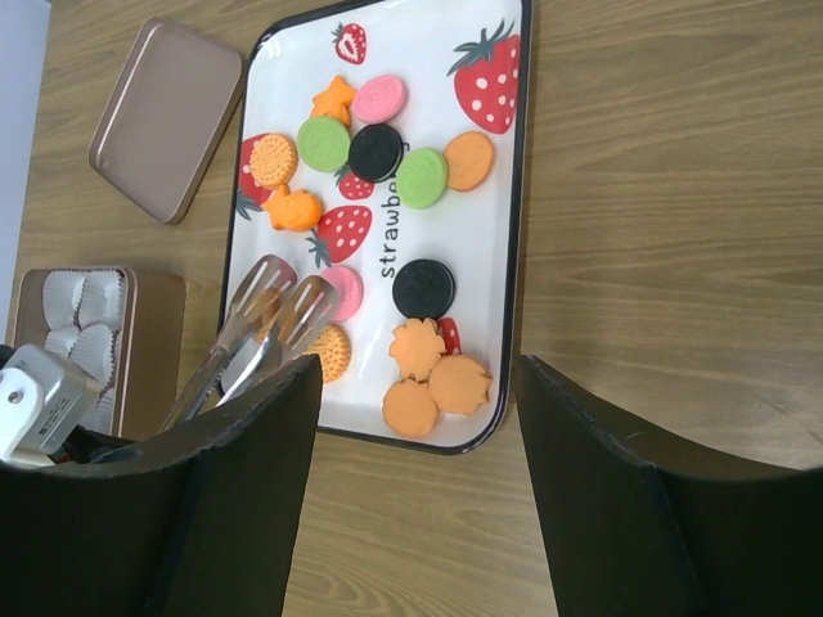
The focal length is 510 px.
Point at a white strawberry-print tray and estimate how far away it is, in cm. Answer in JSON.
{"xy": [458, 52], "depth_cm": 38.0}
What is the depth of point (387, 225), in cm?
39.3
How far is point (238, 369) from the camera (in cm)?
42.4
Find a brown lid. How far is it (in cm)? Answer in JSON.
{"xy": [175, 95], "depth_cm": 53.2}
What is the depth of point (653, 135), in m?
0.32
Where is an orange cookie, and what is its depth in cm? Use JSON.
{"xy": [418, 346], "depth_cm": 35.4}
